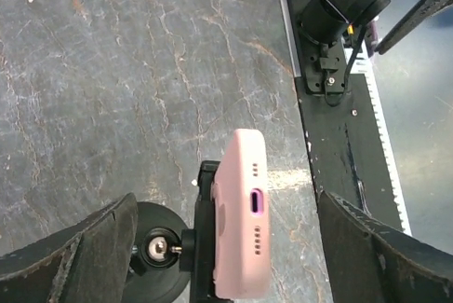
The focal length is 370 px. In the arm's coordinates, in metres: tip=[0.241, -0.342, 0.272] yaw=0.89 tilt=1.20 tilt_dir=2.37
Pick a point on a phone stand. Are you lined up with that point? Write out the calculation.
Phone stand: pixel (171, 253)
Going straight down, the gripper lands at: (203, 222)
Gap right in the image ~ -0.016 m
Gap up in the image ~ -0.015 m
Image right, in the arm's axes = (cos(yaw), sin(yaw)) = (cos(0.89), sin(0.89)) = (0.629, 0.777)
Image up, in the arm's axes = (-sin(yaw), cos(yaw)) = (-0.777, 0.629)
Move = gap right * image right + gap up * image up = -0.016 * (0.629, 0.777) + (-0.015) * (-0.777, 0.629) = (0.002, -0.022) m
Target = tip + move = (0.241, -0.342) + (0.002, -0.022) = (0.243, -0.364) m
Distance to move = sqrt(0.002**2 + (-0.022)**2) = 0.022 m
Lined up (within 0.02 m)? 0.022 >= 0.02, so no
